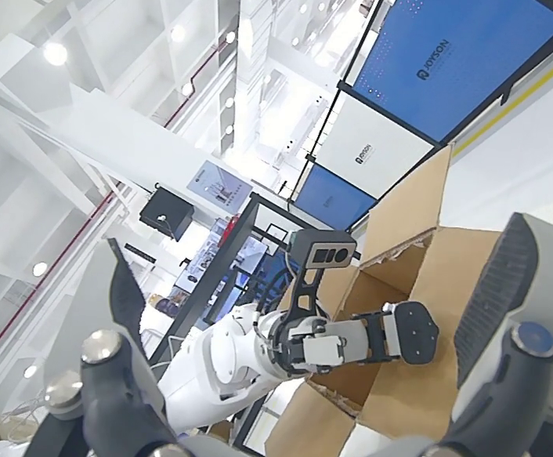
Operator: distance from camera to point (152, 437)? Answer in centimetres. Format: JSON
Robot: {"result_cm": 7.0}
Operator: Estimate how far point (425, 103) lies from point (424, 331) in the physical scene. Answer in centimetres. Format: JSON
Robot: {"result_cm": 306.5}
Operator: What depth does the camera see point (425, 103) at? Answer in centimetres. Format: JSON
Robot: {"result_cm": 297.6}
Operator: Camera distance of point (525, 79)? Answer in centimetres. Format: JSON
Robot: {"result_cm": 238.3}
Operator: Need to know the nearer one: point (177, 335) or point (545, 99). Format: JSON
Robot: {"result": "point (177, 335)"}
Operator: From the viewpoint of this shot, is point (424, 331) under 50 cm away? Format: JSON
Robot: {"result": true}
